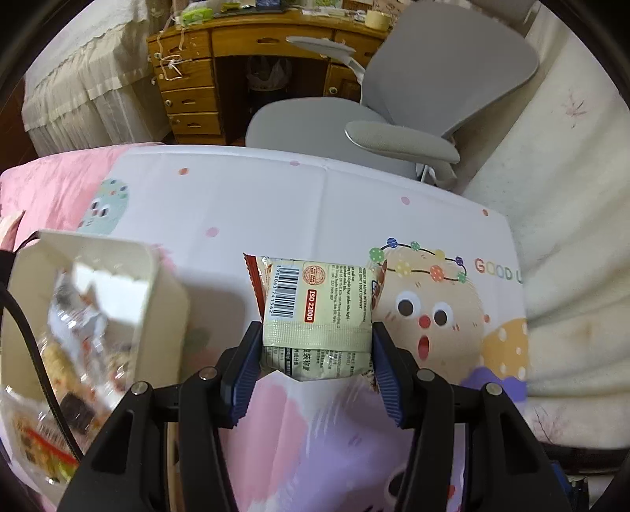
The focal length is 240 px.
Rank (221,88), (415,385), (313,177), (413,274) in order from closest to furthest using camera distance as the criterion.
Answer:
(415,385) → (413,274) → (313,177) → (221,88)

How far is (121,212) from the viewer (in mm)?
240

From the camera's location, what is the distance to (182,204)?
0.825 ft

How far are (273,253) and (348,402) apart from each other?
0.161m

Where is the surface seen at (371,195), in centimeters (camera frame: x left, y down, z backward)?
(-7.1, -8.8, -28.4)

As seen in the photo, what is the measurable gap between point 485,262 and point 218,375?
33.2 cm

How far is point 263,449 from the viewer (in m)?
0.168

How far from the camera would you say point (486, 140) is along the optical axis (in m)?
0.359

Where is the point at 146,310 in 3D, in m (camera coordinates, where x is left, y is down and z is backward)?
(0.103, 0.027, -0.122)

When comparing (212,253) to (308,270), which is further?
(212,253)

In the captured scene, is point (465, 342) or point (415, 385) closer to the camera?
point (415, 385)

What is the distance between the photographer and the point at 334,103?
671 millimetres

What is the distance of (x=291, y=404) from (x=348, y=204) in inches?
8.60

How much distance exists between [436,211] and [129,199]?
0.413m

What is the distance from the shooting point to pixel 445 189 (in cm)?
49.9

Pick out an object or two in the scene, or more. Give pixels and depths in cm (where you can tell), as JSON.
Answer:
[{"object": "grey chair", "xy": [394, 118], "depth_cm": 57.9}, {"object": "white bin", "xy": [157, 307], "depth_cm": 13.6}, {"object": "snack packet", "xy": [318, 311], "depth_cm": 11.4}, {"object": "wooden desk", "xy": [220, 51]}]

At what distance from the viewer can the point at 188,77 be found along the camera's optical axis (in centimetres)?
73.3

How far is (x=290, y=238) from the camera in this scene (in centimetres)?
24.9
